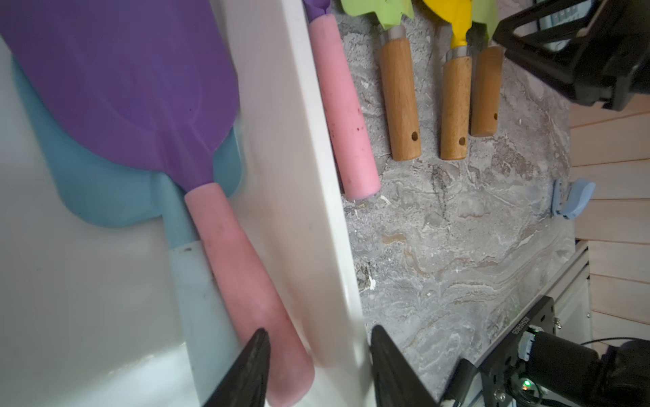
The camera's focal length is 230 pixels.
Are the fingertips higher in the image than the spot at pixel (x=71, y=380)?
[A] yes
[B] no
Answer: [A]
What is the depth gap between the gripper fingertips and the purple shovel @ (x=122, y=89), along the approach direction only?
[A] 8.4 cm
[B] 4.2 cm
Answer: [B]
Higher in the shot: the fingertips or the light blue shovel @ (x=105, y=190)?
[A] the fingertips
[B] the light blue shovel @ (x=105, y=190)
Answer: [B]
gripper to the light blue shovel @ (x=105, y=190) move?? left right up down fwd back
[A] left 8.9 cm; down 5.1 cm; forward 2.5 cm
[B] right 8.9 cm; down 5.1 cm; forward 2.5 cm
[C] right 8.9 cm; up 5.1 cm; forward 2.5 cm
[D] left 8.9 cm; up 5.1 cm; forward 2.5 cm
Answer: [D]
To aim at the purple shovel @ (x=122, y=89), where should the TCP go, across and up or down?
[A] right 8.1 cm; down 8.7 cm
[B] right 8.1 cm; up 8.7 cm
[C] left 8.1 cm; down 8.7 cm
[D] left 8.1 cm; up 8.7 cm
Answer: [D]
